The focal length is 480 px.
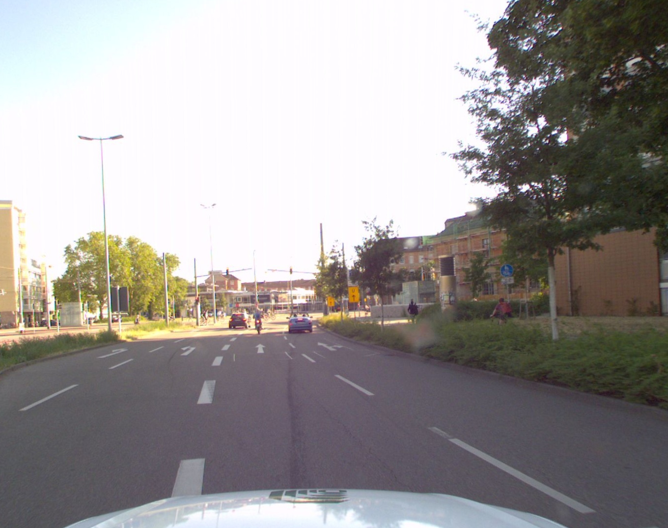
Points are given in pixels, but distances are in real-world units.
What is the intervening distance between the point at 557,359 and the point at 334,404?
14.1 feet

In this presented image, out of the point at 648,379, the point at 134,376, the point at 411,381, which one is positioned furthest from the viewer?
the point at 134,376

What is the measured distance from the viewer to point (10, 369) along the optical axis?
12659 millimetres

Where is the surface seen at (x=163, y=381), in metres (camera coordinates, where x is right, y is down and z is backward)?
(-3.94, 2.65, -10.47)

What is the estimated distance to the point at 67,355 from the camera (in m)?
17.7

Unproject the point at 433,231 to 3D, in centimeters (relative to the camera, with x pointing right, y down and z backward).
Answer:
(1428, -452, -7130)

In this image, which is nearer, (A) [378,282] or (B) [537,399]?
(B) [537,399]

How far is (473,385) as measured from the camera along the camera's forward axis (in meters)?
9.31

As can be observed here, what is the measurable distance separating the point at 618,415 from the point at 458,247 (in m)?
62.0

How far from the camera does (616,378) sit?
23.6 ft

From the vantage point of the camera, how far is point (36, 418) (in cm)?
679

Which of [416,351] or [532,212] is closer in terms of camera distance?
[532,212]

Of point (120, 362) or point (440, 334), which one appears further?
point (120, 362)

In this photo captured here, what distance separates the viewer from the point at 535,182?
8970 millimetres

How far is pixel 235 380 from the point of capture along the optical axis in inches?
409

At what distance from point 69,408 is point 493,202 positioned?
871cm

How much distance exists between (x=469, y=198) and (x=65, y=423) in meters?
8.65

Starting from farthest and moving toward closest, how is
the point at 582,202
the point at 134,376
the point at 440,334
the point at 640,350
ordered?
the point at 440,334, the point at 134,376, the point at 582,202, the point at 640,350

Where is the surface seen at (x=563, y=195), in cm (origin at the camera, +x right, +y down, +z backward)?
(433, -124, -957)

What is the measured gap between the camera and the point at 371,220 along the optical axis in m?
21.2

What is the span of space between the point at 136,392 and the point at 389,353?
31.5ft

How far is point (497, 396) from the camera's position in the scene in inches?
319

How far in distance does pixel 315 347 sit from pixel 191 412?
12778mm
